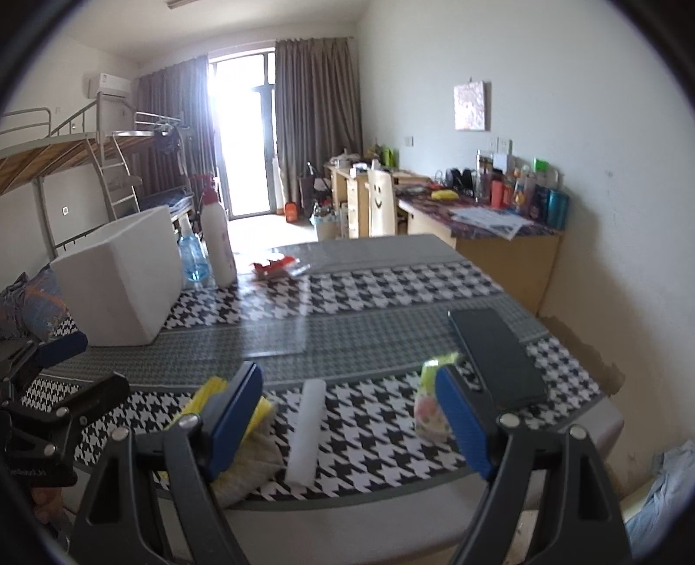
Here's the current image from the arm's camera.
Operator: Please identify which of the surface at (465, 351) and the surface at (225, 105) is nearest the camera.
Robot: Between the surface at (225, 105) and the surface at (465, 351), the nearer to the camera turns out to be the surface at (465, 351).
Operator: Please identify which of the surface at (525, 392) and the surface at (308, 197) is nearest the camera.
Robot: Between the surface at (308, 197) and the surface at (525, 392), the nearer to the camera turns out to be the surface at (525, 392).
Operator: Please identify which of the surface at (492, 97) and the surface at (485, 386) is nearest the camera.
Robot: Between the surface at (485, 386) and the surface at (492, 97), the nearer to the camera turns out to be the surface at (485, 386).
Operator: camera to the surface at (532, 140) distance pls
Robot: The scene depth at the surface at (532, 140) is 81.4 centimeters.
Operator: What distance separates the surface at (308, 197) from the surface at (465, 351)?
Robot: The surface at (308, 197) and the surface at (465, 351) are 329.7 centimeters apart.
